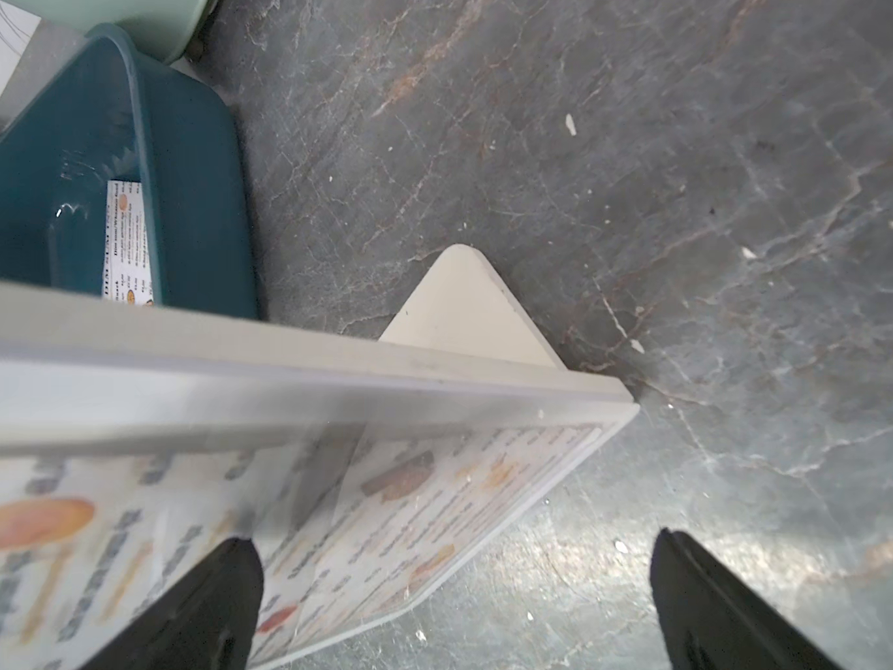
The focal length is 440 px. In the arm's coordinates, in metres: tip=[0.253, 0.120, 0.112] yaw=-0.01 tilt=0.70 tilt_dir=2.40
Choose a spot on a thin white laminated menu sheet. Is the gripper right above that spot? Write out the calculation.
Thin white laminated menu sheet: at (126, 265)
Going straight down, the gripper lands at: (575, 448)
Gap right in the image ≈ -0.405 m
Gap up in the image ≈ 0.078 m
Image right, in the arm's axes = (cos(yaw), sin(yaw)) = (cos(-0.01), sin(-0.01)) = (1.000, -0.010)
Image up, in the arm's axes = (-sin(yaw), cos(yaw)) = (0.010, 1.000)
Move = gap right × image right + gap up × image up = -0.405 × (1.000, -0.010) + 0.078 × (0.010, 1.000) = (-0.404, 0.082) m
Target = tip + move = (0.253, 0.120) + (-0.404, 0.082) = (-0.151, 0.202) m
Length of the move = √((-0.404)² + 0.082²) = 0.412 m
Lined up (within 0.02 m)? 0.412 ≥ 0.02, so no
